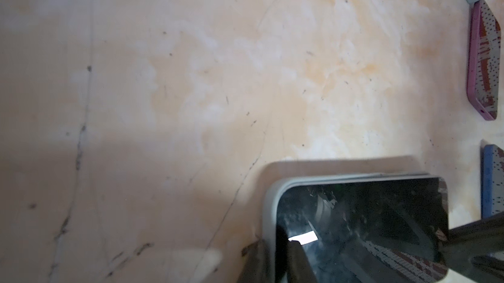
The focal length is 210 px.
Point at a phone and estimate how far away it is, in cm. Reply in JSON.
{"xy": [485, 29], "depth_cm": 27.4}
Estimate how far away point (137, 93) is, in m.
0.082
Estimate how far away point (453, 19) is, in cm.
24.8
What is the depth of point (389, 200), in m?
0.127
